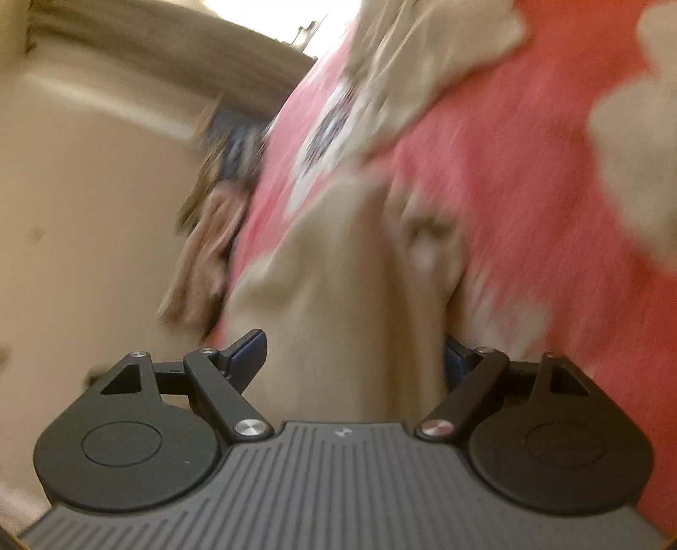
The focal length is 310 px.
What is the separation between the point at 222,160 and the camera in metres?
0.742

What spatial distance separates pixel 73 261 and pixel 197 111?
1256mm

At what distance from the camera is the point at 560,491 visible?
3.5 centimetres

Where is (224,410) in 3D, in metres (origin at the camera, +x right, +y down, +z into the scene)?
(-0.027, 0.031, 0.063)

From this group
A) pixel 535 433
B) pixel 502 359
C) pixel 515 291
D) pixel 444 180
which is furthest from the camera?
pixel 444 180

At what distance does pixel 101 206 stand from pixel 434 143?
1776 millimetres

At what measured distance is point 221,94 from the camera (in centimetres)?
164.5

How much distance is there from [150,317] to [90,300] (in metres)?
0.320

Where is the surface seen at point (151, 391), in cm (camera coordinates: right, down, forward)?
(-4.8, 2.9, 6.4)

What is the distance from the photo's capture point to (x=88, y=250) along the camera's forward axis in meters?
1.182

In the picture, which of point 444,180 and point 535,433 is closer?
point 535,433

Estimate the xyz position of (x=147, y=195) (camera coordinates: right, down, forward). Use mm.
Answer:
(-1107, -448, 1494)

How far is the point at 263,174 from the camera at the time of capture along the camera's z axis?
0.712m

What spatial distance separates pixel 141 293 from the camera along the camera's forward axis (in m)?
1.289

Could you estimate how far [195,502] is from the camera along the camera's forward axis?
0.037 metres

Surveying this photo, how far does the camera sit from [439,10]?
6.91 inches

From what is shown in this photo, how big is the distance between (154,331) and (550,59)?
1560mm

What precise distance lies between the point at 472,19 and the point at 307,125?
0.397 metres

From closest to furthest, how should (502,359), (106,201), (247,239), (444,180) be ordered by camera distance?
(502,359) < (444,180) < (247,239) < (106,201)

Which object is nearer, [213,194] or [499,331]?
[499,331]

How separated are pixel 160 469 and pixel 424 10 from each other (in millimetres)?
346

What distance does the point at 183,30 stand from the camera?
120.5 cm

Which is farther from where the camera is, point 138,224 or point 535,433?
point 138,224
